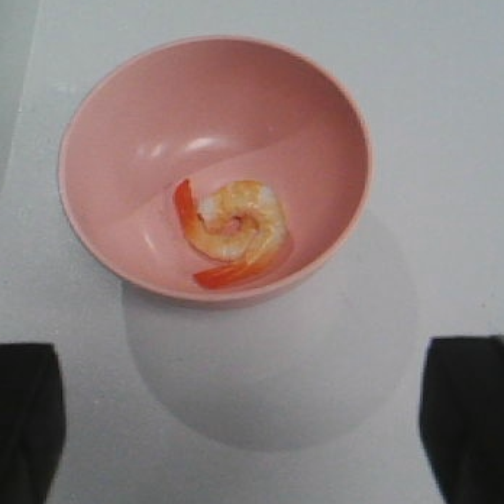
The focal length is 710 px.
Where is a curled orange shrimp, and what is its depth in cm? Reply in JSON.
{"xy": [236, 226], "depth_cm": 33.8}
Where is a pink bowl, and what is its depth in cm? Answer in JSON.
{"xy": [210, 110], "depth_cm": 35.9}
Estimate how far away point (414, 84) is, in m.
0.40
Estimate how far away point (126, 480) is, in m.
0.30
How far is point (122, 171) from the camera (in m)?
0.34
